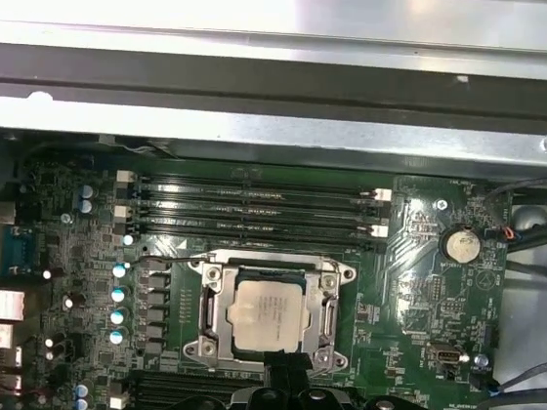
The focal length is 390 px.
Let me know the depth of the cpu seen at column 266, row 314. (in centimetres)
23.3cm
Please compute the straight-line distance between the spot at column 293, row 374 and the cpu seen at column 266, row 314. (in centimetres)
9.9cm
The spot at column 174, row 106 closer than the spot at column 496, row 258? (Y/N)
Y
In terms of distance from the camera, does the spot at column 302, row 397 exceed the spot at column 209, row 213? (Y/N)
N
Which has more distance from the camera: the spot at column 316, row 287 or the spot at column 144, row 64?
The spot at column 316, row 287
